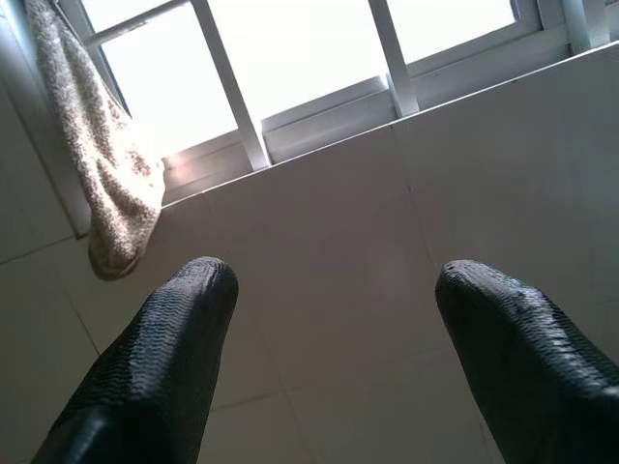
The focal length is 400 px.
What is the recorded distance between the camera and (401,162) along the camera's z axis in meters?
0.36

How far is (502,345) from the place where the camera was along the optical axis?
0.237ft

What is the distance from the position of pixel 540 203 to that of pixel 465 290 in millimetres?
332

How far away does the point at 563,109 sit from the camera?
1.130 feet

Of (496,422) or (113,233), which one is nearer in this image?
(496,422)

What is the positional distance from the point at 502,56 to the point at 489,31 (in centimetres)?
3.6

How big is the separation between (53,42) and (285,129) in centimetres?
23.8

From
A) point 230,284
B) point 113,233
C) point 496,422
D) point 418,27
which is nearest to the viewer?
point 496,422

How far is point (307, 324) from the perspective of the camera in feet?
1.36

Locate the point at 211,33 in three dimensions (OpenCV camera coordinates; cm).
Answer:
(-10.4, -20.1, 39.7)

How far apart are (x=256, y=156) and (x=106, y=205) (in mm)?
156

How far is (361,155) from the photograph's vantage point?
0.37 meters

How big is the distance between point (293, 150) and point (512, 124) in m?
0.22

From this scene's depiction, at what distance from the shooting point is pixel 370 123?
0.44 m

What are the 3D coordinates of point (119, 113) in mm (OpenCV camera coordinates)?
(-213, -131, 431)

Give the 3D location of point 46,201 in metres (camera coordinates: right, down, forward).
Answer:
(-0.270, -0.031, 0.397)

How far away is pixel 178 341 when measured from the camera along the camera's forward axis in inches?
2.63

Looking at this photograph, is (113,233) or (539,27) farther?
(539,27)

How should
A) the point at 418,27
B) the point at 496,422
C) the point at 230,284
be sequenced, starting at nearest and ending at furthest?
the point at 496,422 < the point at 230,284 < the point at 418,27

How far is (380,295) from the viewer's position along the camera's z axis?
39.9 centimetres

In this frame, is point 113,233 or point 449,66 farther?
point 449,66

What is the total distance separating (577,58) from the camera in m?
0.34

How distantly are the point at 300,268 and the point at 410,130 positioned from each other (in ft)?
0.56
